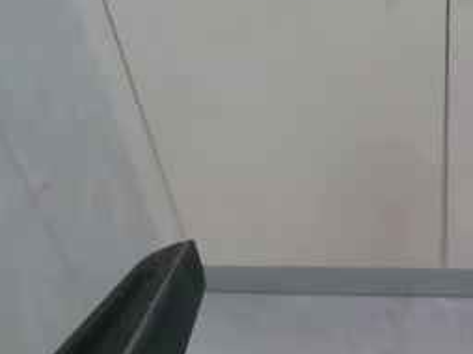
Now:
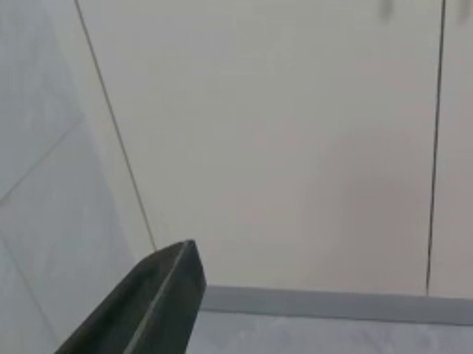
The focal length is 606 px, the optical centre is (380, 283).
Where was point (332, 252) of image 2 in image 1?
[351, 228]
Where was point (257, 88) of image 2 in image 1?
[275, 71]
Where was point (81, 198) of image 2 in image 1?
[112, 184]
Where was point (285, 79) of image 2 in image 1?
[301, 61]
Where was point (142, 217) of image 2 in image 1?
[169, 201]
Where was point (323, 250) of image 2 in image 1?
[342, 227]
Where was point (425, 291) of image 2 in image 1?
[442, 264]
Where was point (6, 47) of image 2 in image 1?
[41, 41]
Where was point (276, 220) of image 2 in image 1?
[296, 199]
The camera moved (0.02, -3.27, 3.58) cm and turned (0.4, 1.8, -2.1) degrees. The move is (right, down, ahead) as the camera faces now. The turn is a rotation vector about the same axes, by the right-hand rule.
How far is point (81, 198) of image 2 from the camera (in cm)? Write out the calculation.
Match in image 1: (112, 184)
Lens distortion: small
Corrected for the turn = (112, 184) rotated by (-0.4, -1.8, 2.1) degrees = (93, 177)
Parallax in y = 177 − 198 = -21 px
Pixels from centre = 177 − 283 = -106 px
Depth = (focal length × move down − pixels from centre × move ahead) / parallax = (606 × (-3.27) − (-106) × 3.58) / (-21) = (-1981.62 − (-379.48)) / (-21) = -1602.14 / (-21) = 76.3 cm
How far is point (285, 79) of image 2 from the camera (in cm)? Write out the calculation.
Match in image 1: (301, 61)
Lens distortion: small
Corrected for the turn = (301, 61) rotated by (-0.4, -1.8, 2.1) degrees = (290, 62)
Parallax in y = 62 − 79 = -17 px
Pixels from centre = 62 − 283 = -221 px
Depth = (focal length × move down − pixels from centre × move ahead) / parallax = (606 × (-3.27) − (-221) × 3.58) / (-17) = (-1981.62 − (-791.18)) / (-17) = -1190.44 / (-17) = 70.0 cm
